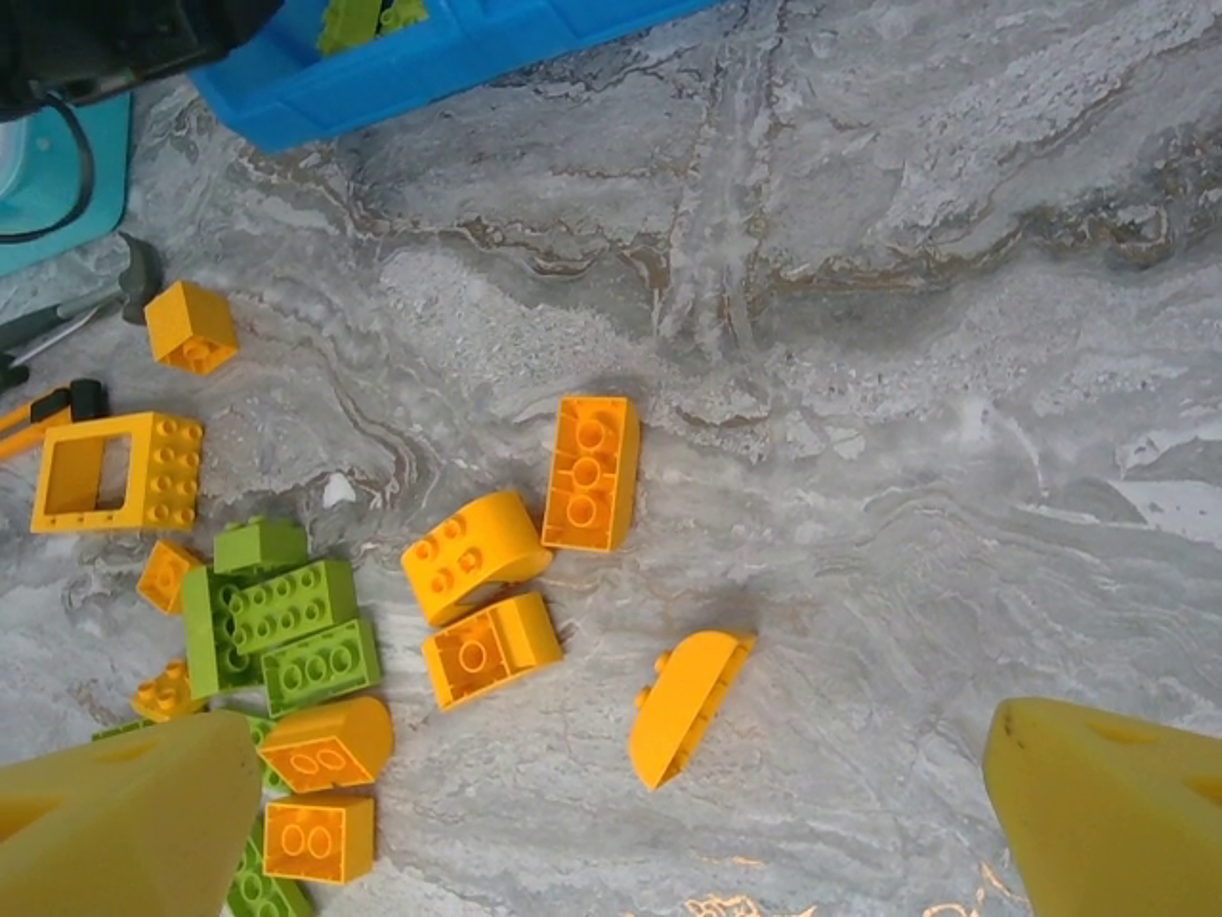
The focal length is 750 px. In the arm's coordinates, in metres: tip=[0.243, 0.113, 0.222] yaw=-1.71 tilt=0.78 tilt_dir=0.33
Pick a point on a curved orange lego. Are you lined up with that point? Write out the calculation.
Curved orange lego: pixel (680, 705)
Spot straight below the gripper: (850, 665)
Offset right in the image ~ -0.056 m
Offset up in the image ~ -0.012 m
Image right, in the arm's axes = (cos(yaw), sin(yaw)) = (cos(-1.71), sin(-1.71)) = (-0.139, -0.990)
Image up, in the arm's axes = (-sin(yaw), cos(yaw)) = (0.990, -0.139)
Move = offset right * image right + offset up * image up = -0.056 * (-0.139, -0.990) + (-0.012) * (0.990, -0.139) = (-0.004, 0.057) m
Goal = tip + move = (0.243, 0.113) + (-0.004, 0.057) = (0.239, 0.170) m
Distance to move = sqrt((-0.004)**2 + 0.057**2) = 0.057 m
Lined up (within 0.02 m)? 0.057 >= 0.02, so no
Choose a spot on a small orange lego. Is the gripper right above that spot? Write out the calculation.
Small orange lego: pixel (485, 549)
Spot straight below the gripper: (850, 665)
Offset right in the image ~ -0.134 m
Offset up in the image ~ 0.049 m
Image right, in the arm's axes = (cos(yaw), sin(yaw)) = (cos(-1.71), sin(-1.71)) = (-0.139, -0.990)
Image up, in the arm's axes = (-sin(yaw), cos(yaw)) = (0.990, -0.139)
Move = offset right * image right + offset up * image up = -0.134 * (-0.139, -0.990) + 0.049 * (0.990, -0.139) = (0.067, 0.126) m
Goal = tip + move = (0.243, 0.113) + (0.067, 0.126) = (0.310, 0.239) m
Distance to move = sqrt(0.067**2 + 0.126**2) = 0.143 m
Lined up (within 0.02 m)? 0.143 >= 0.02, so no
